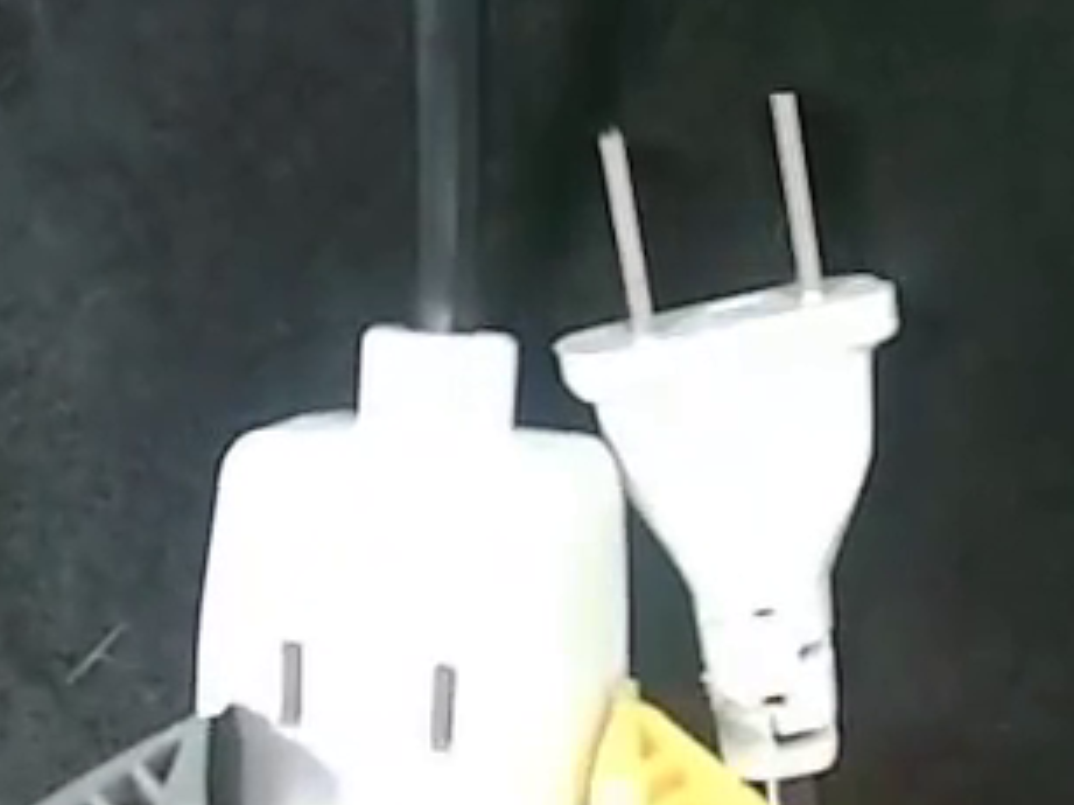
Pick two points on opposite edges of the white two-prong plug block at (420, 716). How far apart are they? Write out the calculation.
True span ≈ 2.9 cm
Edge pixels: (202, 701), (599, 730)
Span in pixels = √((599 - 202)² + (730 - 701)²) = 398 px
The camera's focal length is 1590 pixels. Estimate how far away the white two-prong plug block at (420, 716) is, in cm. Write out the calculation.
Depth = focal length × true span / span in pixels = 1590 × 2.9 / 398 = 11.6 cm
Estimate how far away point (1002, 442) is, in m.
0.127
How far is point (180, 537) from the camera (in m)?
0.133
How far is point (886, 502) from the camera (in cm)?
12.9
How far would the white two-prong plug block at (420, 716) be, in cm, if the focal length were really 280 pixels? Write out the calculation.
Depth = focal length × true span / span in pixels = 280 × 2.9 / 398 = 2.0 cm
